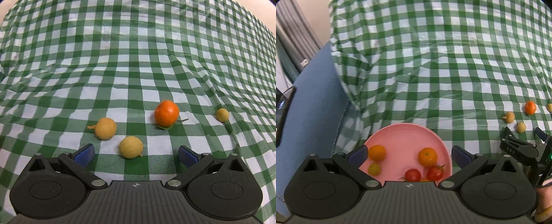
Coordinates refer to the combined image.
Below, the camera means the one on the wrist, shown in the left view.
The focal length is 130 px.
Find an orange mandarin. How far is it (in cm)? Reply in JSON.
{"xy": [167, 113], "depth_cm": 17.3}
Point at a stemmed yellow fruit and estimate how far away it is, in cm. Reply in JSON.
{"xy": [105, 128], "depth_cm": 15.3}
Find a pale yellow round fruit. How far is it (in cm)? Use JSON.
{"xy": [131, 149], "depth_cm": 13.8}
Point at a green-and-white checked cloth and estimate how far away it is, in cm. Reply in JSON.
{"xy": [138, 69], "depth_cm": 32.9}
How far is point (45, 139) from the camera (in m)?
0.148
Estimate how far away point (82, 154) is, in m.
0.100
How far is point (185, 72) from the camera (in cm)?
31.6
